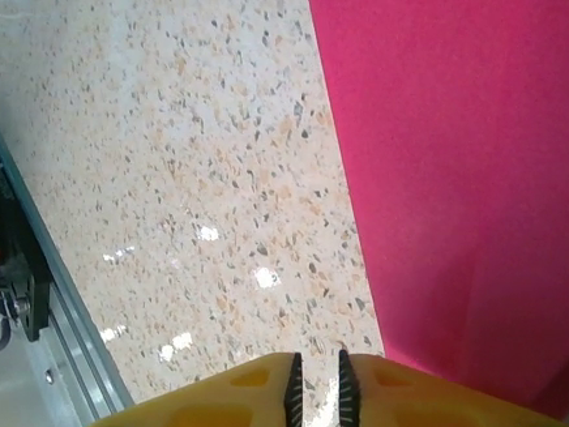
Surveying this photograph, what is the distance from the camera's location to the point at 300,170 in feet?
0.41

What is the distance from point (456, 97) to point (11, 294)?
0.39m

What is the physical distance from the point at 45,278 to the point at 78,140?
0.12 m

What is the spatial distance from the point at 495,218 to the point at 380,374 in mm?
32

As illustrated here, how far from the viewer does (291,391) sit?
8.0 centimetres

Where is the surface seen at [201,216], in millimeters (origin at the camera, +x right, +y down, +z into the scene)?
(-27, 1, 167)

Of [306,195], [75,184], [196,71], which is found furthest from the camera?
[75,184]

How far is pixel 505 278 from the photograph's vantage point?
0.09 meters

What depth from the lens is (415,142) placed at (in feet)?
0.31

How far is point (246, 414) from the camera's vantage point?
0.07m

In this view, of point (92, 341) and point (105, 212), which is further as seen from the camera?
point (92, 341)

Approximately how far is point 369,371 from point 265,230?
6.5cm

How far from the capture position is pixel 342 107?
0.11 m

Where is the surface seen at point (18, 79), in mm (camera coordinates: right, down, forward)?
(-165, -84, 322)

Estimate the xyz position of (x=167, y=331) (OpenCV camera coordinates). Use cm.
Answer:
(-4.5, 4.5, 20.2)

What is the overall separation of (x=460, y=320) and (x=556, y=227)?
0.086 ft

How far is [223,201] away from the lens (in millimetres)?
155

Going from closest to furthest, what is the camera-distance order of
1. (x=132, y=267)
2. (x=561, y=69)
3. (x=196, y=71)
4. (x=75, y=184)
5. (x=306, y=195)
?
(x=561, y=69) → (x=306, y=195) → (x=196, y=71) → (x=132, y=267) → (x=75, y=184)

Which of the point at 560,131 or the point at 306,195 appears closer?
the point at 560,131

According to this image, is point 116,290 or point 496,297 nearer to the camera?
point 496,297

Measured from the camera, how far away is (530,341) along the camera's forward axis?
0.274ft

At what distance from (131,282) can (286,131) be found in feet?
0.42

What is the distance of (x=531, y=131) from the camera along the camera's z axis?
0.08 m
